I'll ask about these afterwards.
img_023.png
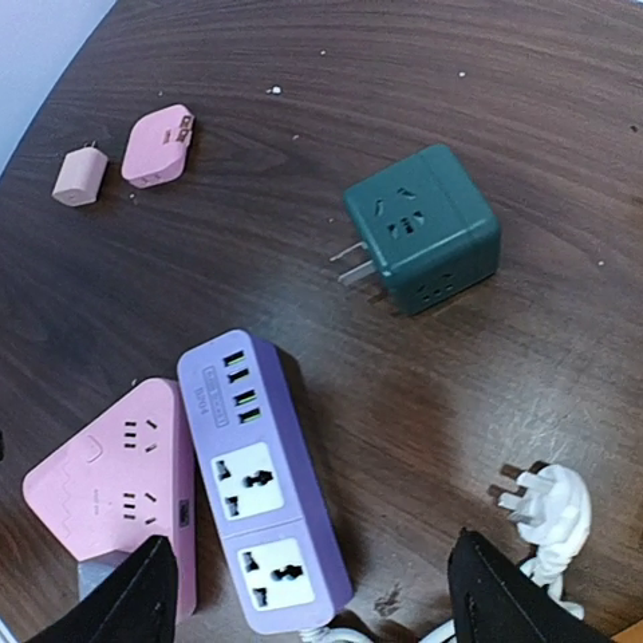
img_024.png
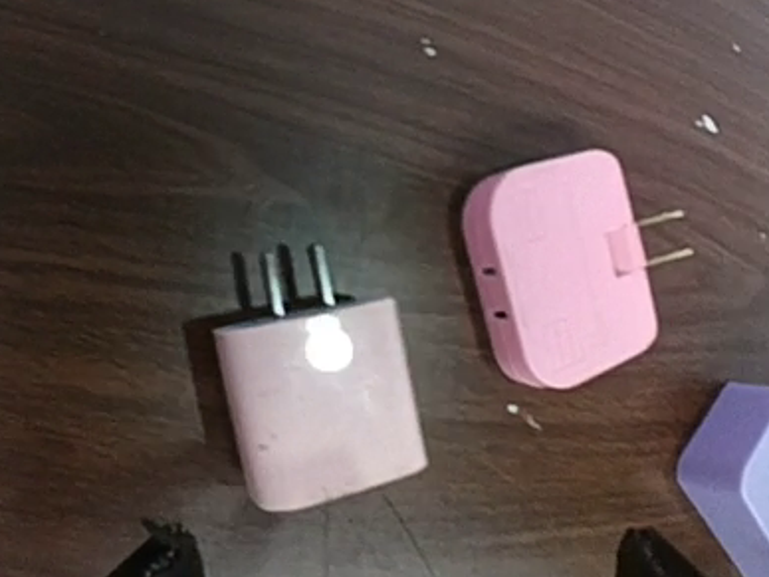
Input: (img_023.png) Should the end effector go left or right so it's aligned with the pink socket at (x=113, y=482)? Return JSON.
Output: {"estimate": "left"}
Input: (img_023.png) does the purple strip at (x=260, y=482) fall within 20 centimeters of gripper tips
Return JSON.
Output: {"estimate": true}
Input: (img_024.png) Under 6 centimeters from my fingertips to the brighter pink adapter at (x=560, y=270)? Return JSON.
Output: {"estimate": false}
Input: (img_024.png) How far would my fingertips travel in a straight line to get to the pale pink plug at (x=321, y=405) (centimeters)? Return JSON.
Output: {"estimate_cm": 5.3}
